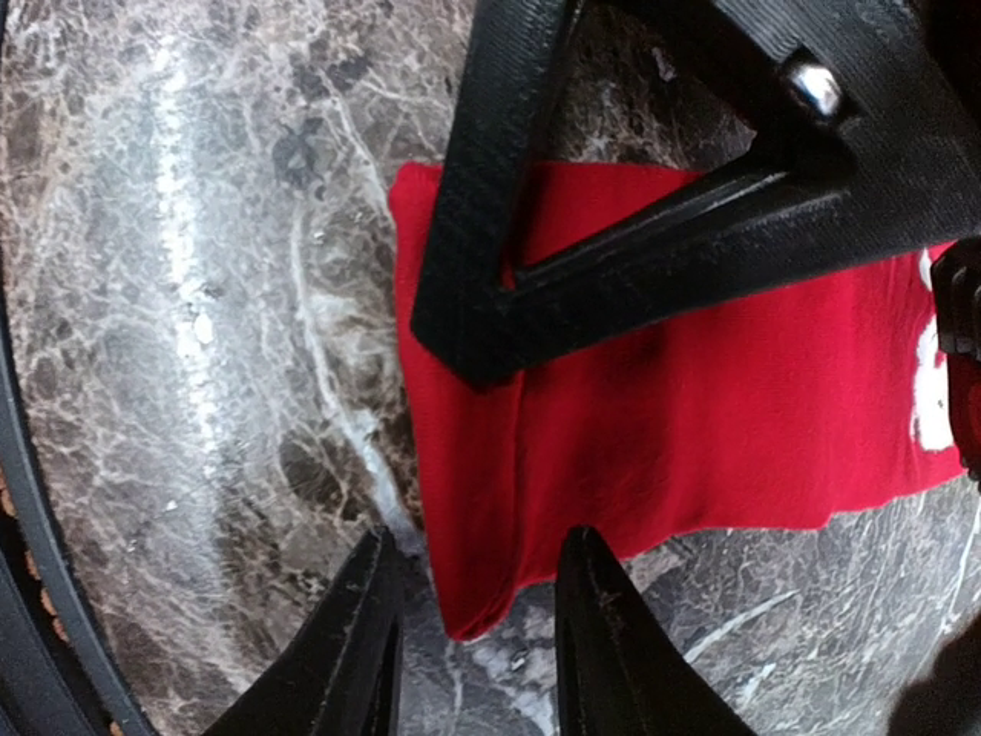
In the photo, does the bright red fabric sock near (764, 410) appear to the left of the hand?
no
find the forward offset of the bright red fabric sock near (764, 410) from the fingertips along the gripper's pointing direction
3.3 centimetres
